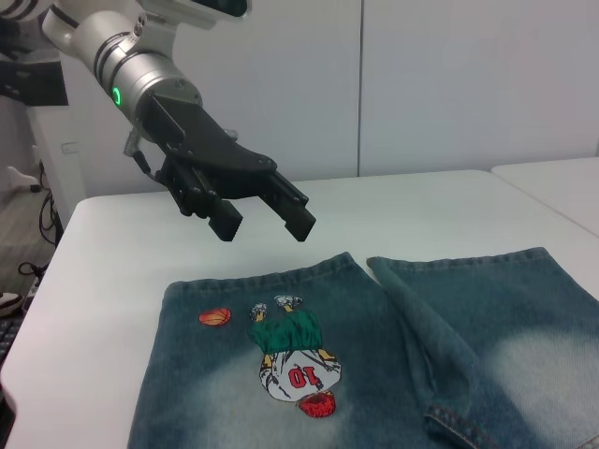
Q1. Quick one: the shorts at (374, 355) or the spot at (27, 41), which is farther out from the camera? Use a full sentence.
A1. Of the two, the spot at (27, 41) and the shorts at (374, 355), the farther is the spot at (27, 41).

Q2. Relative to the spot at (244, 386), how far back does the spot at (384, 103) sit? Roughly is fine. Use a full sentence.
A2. Along the optical axis, the spot at (384, 103) is offset behind the spot at (244, 386) by 39 cm.

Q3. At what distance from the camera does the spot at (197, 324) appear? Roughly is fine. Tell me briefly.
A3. The camera depth at the spot at (197, 324) is 47 cm.

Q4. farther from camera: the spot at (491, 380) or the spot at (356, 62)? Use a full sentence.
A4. Of the spot at (491, 380) and the spot at (356, 62), the one sitting further away is the spot at (356, 62).

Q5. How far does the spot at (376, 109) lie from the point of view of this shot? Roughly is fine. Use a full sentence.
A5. In camera coordinates, the spot at (376, 109) has a depth of 80 cm.

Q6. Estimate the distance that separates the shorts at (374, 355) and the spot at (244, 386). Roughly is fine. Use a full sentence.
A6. Between the shorts at (374, 355) and the spot at (244, 386), the distance is 10 cm.

